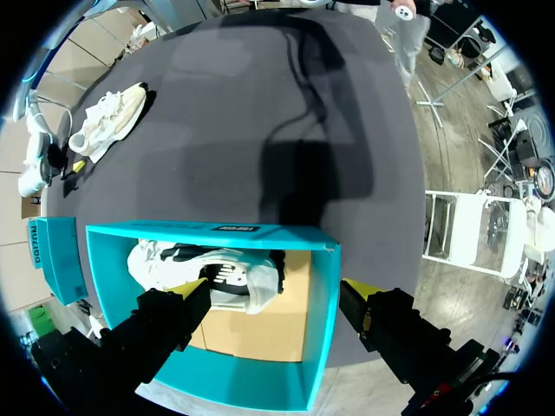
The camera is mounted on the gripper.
Give the 3D distance separating pixel [265, 314] and pixel [255, 98]. In mm, please. Answer in a sentence.
=> In the real scene, pixel [265, 314] and pixel [255, 98] are separated by 397 mm, point to point.
Give the 3D distance separating pixel [148, 94] and pixel [335, 235]. In mm, please. Answer in a sentence.
=> In the real scene, pixel [148, 94] and pixel [335, 235] are separated by 544 mm, point to point.
Give the 3D distance separating pixel [277, 242] and pixel [184, 114]. In mm, please. Answer in a sentence.
=> In the real scene, pixel [277, 242] and pixel [184, 114] are separated by 330 mm, point to point.
depth check: pixel [277, 242] vs pixel [255, 98], which is farther
Answer in a sentence.
=> Between pixel [277, 242] and pixel [255, 98], the more distant from the lens is pixel [255, 98].
closest to cam between pixel [232, 236] and pixel [335, 235]? Answer in a sentence.
=> Between pixel [232, 236] and pixel [335, 235], the one that comes first in depth is pixel [232, 236].
What's the depth to pixel [265, 314] in mm? Answer in a sentence.
=> From the lens, pixel [265, 314] is about 294 mm away.
Pixel [184, 114]: more than 200 mm from the lens or not? (Y/N)
=> Y.
How far is pixel [148, 94] from me, looking through this camera in mm? Answer in a sentence.
=> The distance from the camera to pixel [148, 94] is 312 mm.
